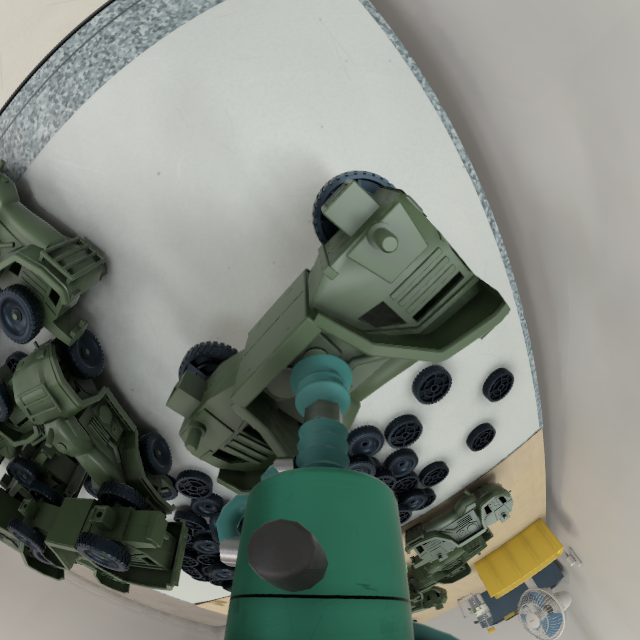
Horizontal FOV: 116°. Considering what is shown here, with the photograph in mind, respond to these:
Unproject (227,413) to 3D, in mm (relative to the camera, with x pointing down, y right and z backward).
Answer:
(42, -42, -134)

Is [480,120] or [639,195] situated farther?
[480,120]

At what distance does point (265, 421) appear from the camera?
0.399 feet

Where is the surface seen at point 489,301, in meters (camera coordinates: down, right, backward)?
(-0.007, 0.064, -0.107)

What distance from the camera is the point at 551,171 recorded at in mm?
188

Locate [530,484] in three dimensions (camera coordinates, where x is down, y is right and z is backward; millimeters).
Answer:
(335, 429, -485)

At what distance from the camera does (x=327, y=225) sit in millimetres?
136

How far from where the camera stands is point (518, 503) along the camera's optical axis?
511 millimetres

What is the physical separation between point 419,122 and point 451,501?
0.513 metres

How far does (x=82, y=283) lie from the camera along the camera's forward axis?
16.3 centimetres

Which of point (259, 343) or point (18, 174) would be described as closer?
point (259, 343)

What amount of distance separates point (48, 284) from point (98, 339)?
7.9cm

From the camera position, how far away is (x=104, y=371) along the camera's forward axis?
235 millimetres

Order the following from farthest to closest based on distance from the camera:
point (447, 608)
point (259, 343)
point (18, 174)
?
point (447, 608) > point (18, 174) > point (259, 343)

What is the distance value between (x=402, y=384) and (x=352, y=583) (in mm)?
268

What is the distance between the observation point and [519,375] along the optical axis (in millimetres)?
336

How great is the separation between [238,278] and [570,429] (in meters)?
0.547

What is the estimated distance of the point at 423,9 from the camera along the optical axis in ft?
0.535

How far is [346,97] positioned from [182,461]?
0.364m

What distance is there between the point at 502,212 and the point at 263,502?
0.349m

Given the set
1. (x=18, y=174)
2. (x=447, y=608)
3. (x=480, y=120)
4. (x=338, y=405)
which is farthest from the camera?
(x=447, y=608)

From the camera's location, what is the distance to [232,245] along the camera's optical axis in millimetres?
220

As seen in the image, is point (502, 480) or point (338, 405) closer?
point (338, 405)
